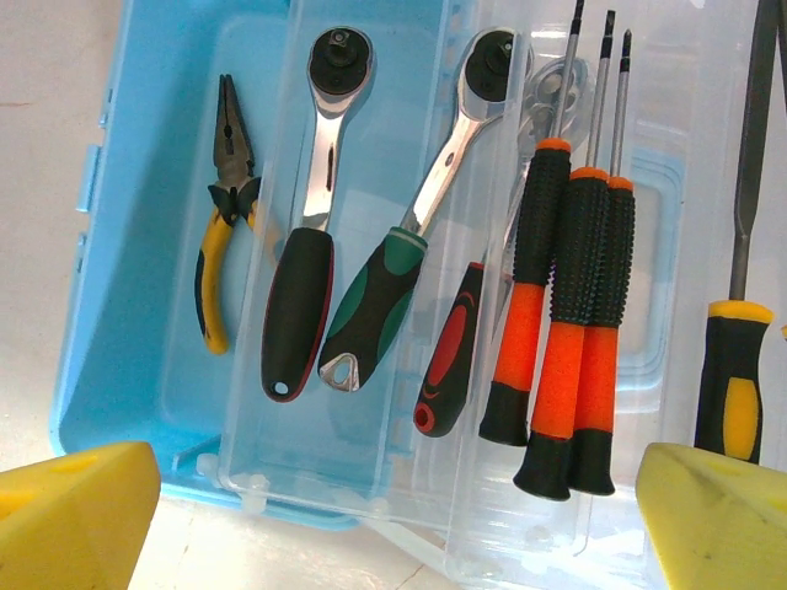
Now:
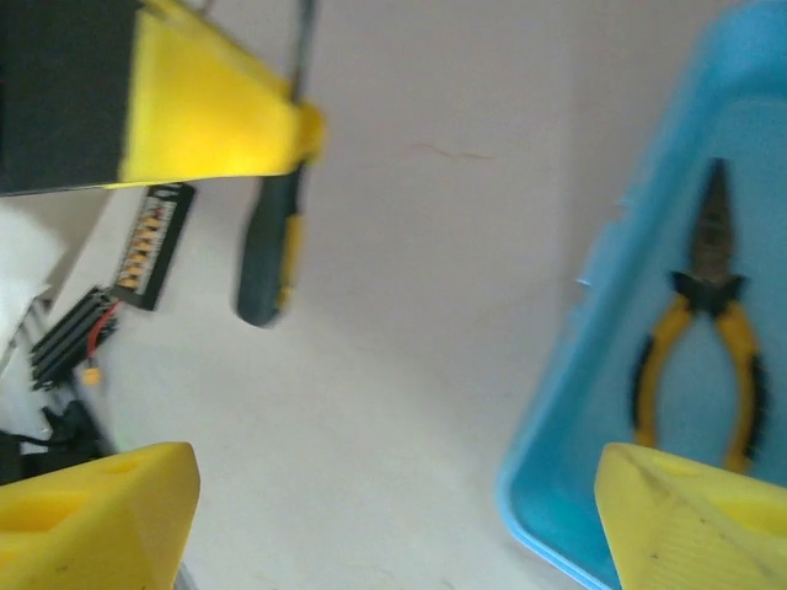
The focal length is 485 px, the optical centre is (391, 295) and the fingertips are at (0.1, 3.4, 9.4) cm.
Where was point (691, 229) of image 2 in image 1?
[214, 143]
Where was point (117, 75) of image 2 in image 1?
out of view
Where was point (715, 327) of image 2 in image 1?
[251, 229]
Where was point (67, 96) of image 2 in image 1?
out of view
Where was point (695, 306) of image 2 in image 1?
[229, 214]
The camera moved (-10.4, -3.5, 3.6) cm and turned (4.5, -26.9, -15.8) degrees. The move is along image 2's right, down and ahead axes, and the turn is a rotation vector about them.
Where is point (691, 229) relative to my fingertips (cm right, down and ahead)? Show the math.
In image 1: (214, 143)
Lens distortion: small
Without the rotation = (214, 143) rotated by (-4.5, 26.9, 15.8) degrees = (488, 180)
Disparity in x = 488 − 691 = -203 px
Pixels from centre = 488 − 391 = 97 px
Depth = (focal length × move right − pixels from centre × move ahead) / disparity = (485 × (-10.4) − 97 × 3.6) / (-203) = (-5044 − 349.2) / (-203) = -5393.2 / (-203) = 26.6 cm
Right of the camera ≈ 16.7 cm
Down from the camera ≈ -3.7 cm
From the fingertips = (right, down, depth) − fingertips = (16.7, -3.7, 26.6) − (0.1, 3.4, 9.4) = (16.6, -7.1, 17.2) cm
If I closed now, would that point be between the fingertips? no
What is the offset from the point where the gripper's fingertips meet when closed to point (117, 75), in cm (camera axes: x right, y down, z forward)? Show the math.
In image 1: out of view, so can't triangulate
Depth by eye ≈ 9.9 cm
Right of the camera = (x − centre x) × depth / focal length = (117 − 391) × 9.9 / 485 = -5.6 cm
Down from the camera = (y − centre y) × depth / focal length = (75 − 295) × 9.9 / 485 = -4.5 cm
From the fingertips = (right, down, depth) − fingertips = (-5.6, -4.5, 9.9) − (0.1, 3.4, 9.4) = (-5.7, -7.9, 0.5) cm
If I closed now, would that point be between the fingertips? no
